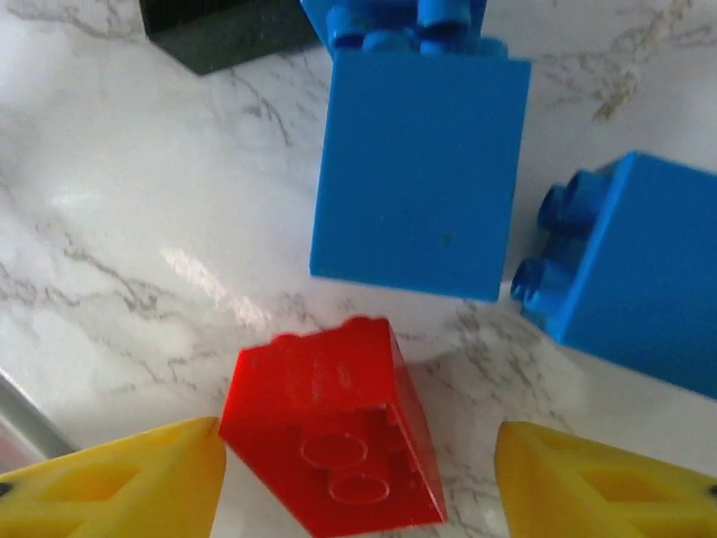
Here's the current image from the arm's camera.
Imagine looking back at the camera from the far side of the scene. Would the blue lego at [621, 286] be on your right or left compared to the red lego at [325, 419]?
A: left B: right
A

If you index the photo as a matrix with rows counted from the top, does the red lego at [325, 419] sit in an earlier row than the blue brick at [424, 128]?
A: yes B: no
B

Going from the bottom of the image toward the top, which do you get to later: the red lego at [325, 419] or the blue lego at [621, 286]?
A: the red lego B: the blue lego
B

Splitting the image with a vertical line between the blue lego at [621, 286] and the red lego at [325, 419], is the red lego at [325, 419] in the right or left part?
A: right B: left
B

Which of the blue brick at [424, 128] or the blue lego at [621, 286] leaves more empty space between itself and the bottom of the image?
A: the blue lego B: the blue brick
B

